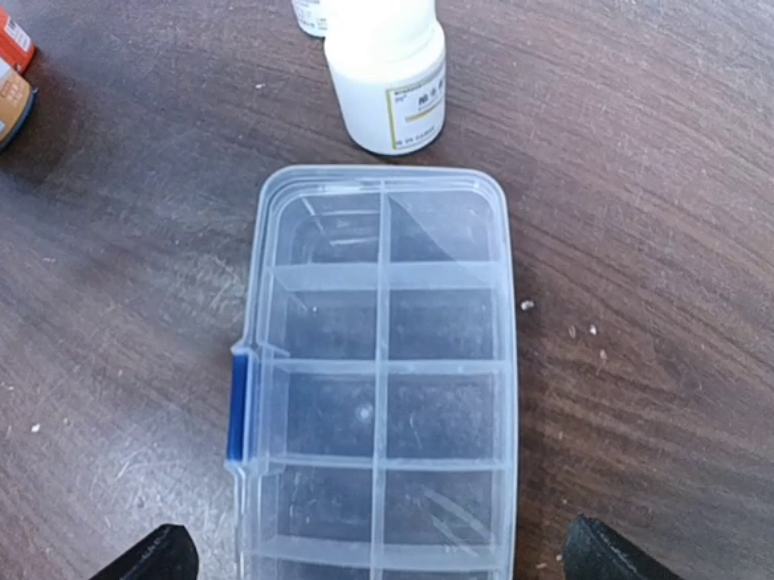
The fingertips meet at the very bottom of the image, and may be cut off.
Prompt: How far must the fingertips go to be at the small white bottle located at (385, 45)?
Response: 12.0 cm

